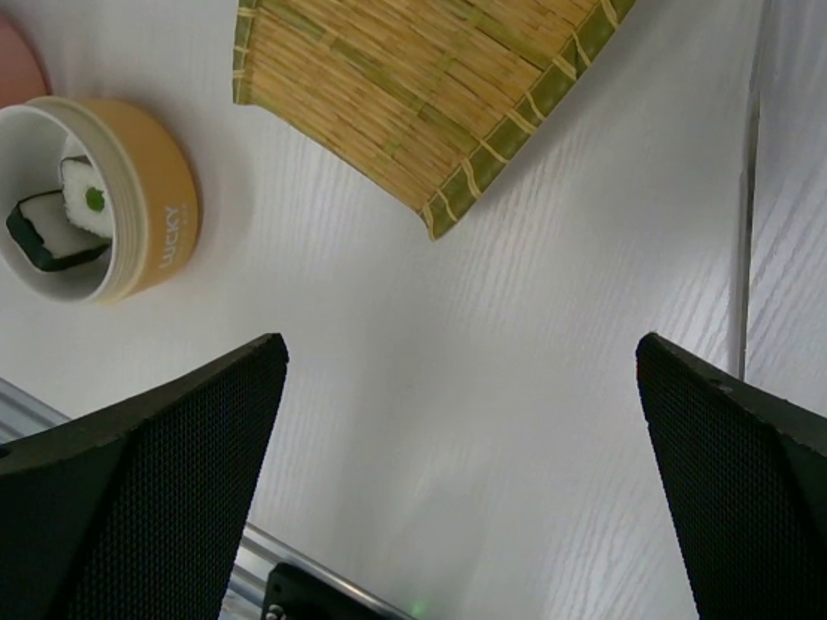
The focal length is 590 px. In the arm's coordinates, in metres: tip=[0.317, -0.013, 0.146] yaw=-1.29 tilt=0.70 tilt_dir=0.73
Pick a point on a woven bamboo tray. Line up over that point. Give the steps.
Woven bamboo tray: at (414, 33)
Going straight down, the gripper lands at: (560, 242)
Offset right in the picture ≈ -0.065 m
Offset up in the picture ≈ 0.091 m
Picture right, in the arm's axes = (cos(yaw), sin(yaw)) = (cos(-1.29), sin(-1.29)) = (0.277, -0.961)
Picture up, in the arm's axes = (-sin(yaw), cos(yaw)) = (0.961, 0.277)
Move = offset right × picture right + offset up × picture up = -0.065 × (0.277, -0.961) + 0.091 × (0.961, 0.277) = (0.069, 0.088) m
Goal = tip + move = (0.317, -0.013) + (0.069, 0.088) = (0.386, 0.075) m
Length of the move = √(0.069² + 0.088²) = 0.112 m
Lined up already (within 0.02 m)? 0.112 ≥ 0.02, so no
